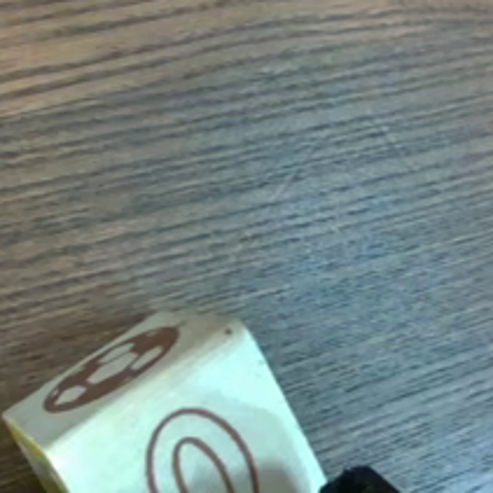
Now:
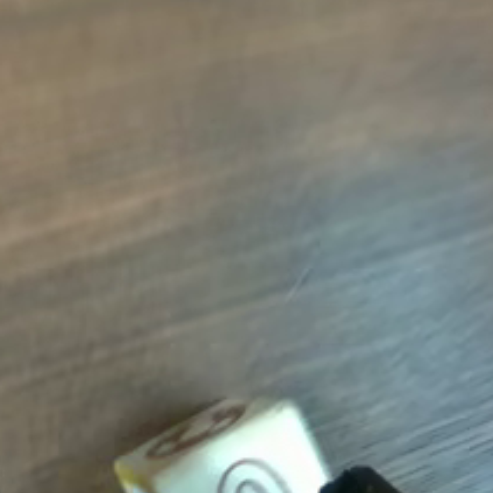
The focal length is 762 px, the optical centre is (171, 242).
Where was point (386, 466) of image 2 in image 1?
[375, 415]
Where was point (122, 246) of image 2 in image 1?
[63, 107]
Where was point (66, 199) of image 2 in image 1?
out of view
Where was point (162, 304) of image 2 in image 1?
[112, 190]
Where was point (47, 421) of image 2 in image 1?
out of view
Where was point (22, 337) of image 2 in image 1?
out of view
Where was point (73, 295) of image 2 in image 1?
out of view
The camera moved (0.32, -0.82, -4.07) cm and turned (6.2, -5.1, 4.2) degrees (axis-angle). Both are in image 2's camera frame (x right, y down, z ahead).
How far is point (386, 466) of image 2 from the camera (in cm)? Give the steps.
Match in image 1: (375, 415)
Lens distortion: small
Without the rotation = (375, 415) rotated by (-6.2, 5.1, -4.2) degrees = (473, 492)
Parallax in x = 473 − 386 = 87 px
Pixels from centre = 473 − 171 = 302 px
Depth = (focal length × move right − pixels from centre × move ahead) / parallax = (762 × 0.32 − 302 × (-4.07)) / 87 = (243.84 − (-1229.14)) / 87 = 1472.98 / 87 = 16.9 cm
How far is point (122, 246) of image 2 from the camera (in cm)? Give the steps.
Match in image 1: (63, 107)
Lens distortion: small
Without the rotation = (63, 107) rotated by (-6.2, 5.1, -4.2) degrees = (126, 197)
Parallax in y = 197 − 246 = -49 px
Pixels from centre = 197 − 242 = -45 px
Depth = (focal length × move down − pixels from centre × move ahead) / parallax = (762 × (-0.82) − (-45) × (-4.07)) / (-49) = (-624.84 − 183.15) / (-49) = -807.99 / (-49) = 16.5 cm
